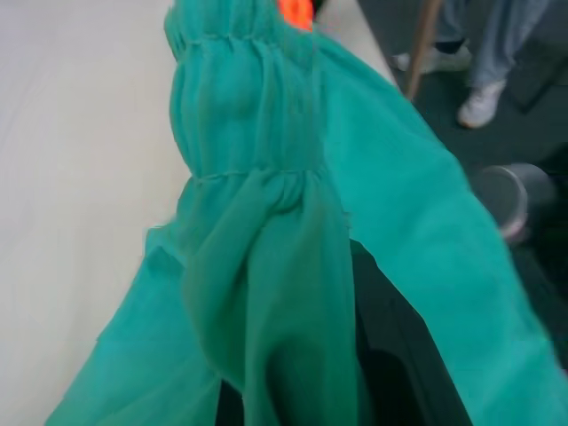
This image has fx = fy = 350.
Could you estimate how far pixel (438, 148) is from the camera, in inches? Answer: 5.8 in.
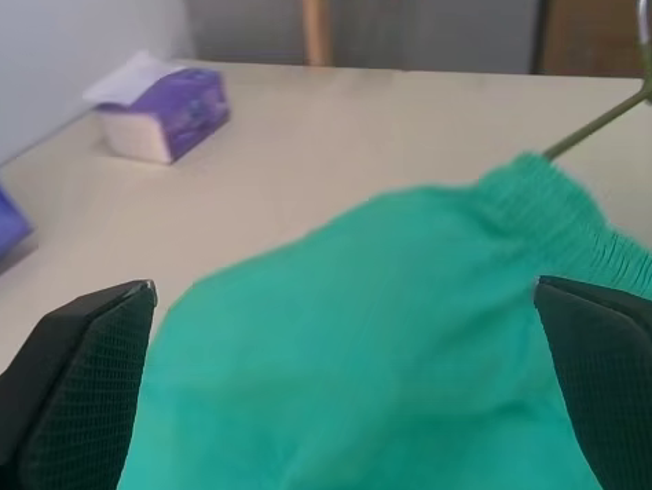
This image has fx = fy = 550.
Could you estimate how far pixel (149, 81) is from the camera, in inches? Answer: 23.4 in.
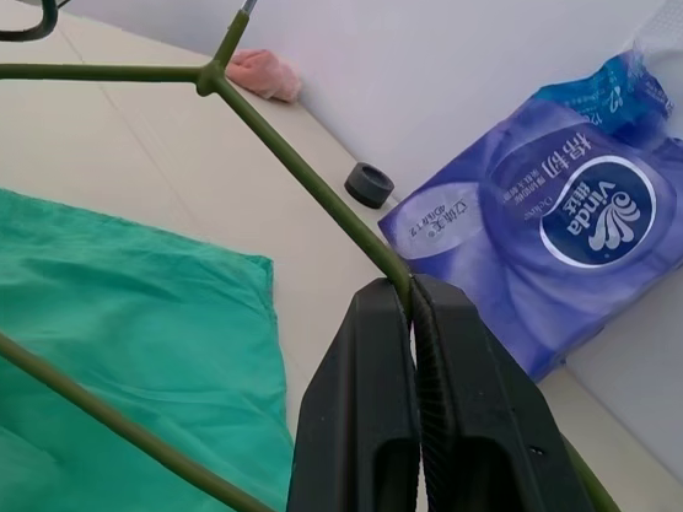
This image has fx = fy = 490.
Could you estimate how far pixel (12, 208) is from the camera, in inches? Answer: 12.2 in.
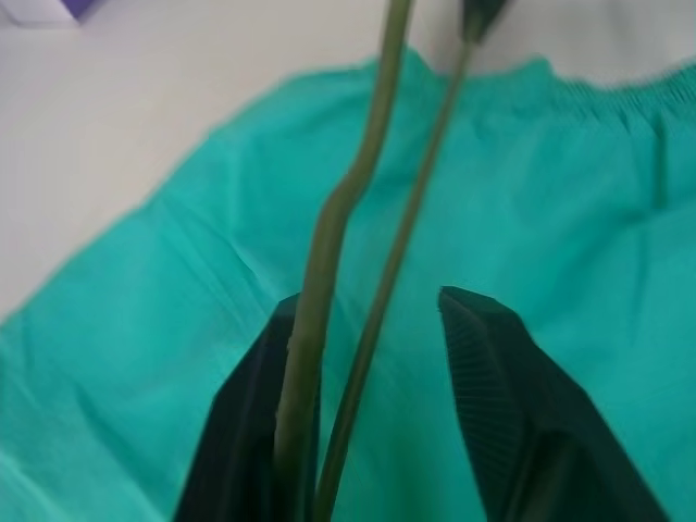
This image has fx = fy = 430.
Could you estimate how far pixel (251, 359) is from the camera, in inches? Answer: 2.8 in.
